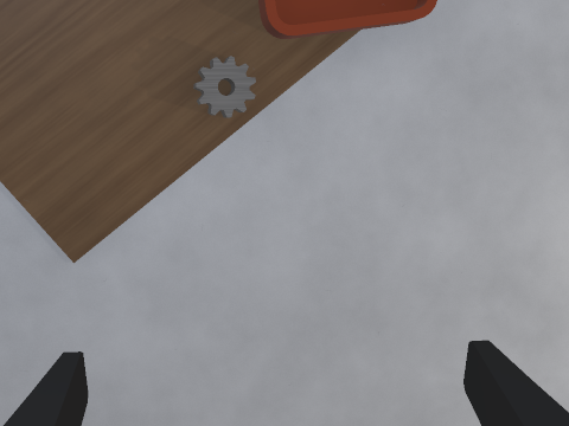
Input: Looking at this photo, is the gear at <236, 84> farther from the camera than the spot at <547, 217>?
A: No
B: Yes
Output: A
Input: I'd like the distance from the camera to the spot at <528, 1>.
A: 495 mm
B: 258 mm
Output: A
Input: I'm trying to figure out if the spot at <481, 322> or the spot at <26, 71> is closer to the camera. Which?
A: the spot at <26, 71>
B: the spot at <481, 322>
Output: A
